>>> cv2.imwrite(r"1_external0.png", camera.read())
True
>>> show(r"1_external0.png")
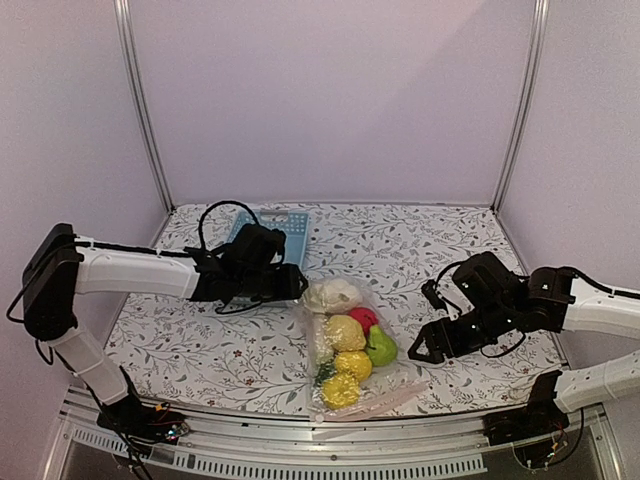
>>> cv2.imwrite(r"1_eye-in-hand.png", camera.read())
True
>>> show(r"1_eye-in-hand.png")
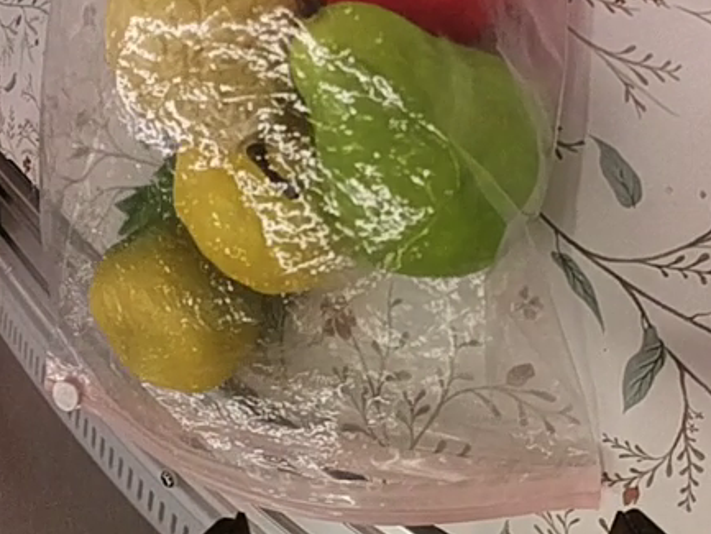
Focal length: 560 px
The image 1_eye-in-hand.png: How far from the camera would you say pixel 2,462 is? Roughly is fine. 466 millimeters
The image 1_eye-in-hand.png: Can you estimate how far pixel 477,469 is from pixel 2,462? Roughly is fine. 501 millimeters
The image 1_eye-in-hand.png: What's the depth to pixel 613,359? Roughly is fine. 174 millimeters
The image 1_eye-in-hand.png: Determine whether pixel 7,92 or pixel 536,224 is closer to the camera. pixel 536,224
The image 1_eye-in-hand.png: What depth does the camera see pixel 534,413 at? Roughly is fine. 188 millimeters
